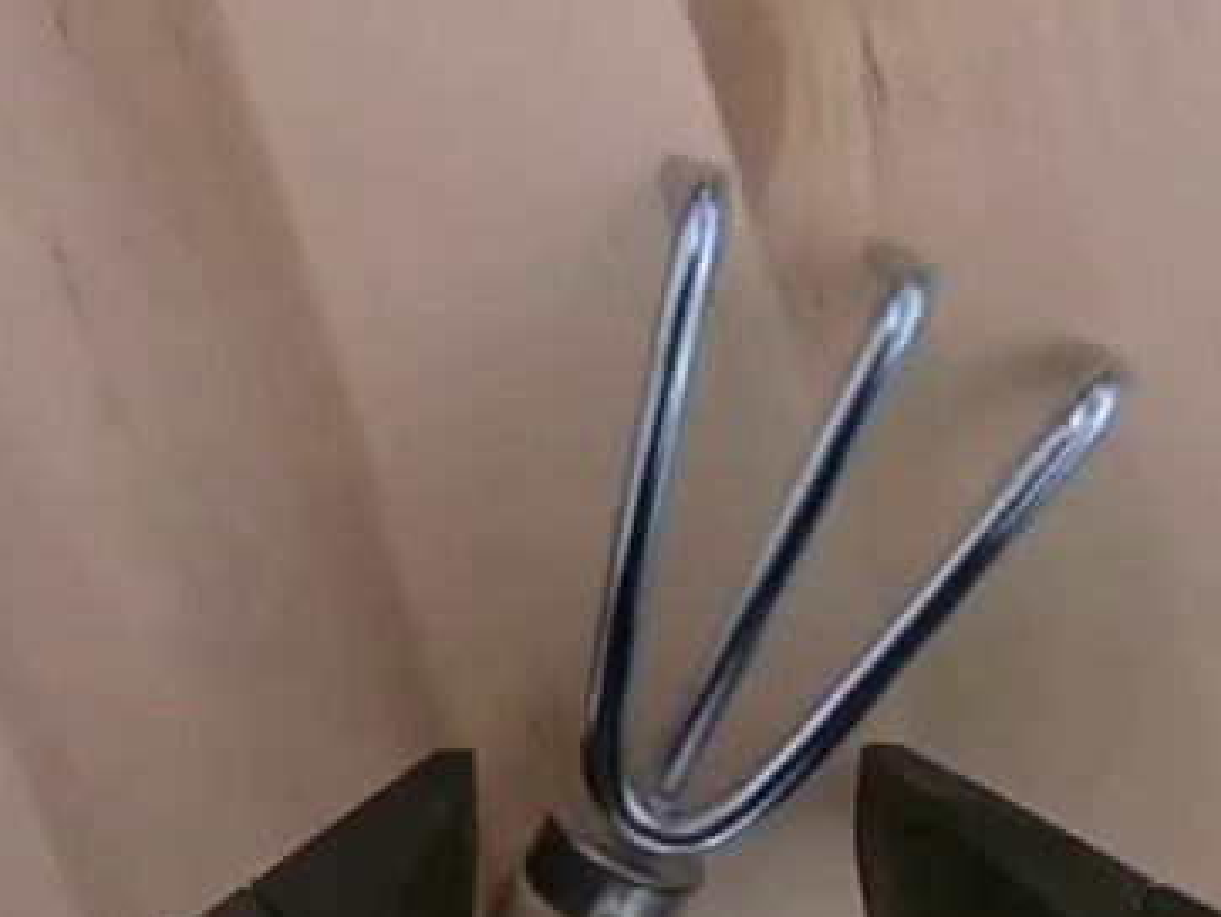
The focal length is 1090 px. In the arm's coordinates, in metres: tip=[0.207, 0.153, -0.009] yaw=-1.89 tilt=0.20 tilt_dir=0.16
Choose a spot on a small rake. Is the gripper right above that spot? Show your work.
Small rake: at (787, 551)
Where the gripper would land: (678, 789)
Gap right in the picture: about 0.010 m
Gap up in the picture: about 0.023 m
Picture right, in the arm's axes = (cos(yaw), sin(yaw)) = (cos(-1.89), sin(-1.89)) = (-0.314, -0.949)
Picture up, in the arm's axes = (-sin(yaw), cos(yaw)) = (0.949, -0.314)
Move = gap right * picture right + gap up * picture up = 0.010 * (-0.314, -0.949) + 0.023 * (0.949, -0.314) = (0.019, -0.017) m
New position = tip + move = (0.207, 0.153) + (0.019, -0.017) = (0.226, 0.136) m
Distance to move = sqrt(0.019^2 + (-0.017)^2) = 0.025 m
Lined up (within 0.02 m)? 0.025 >= 0.02, so no
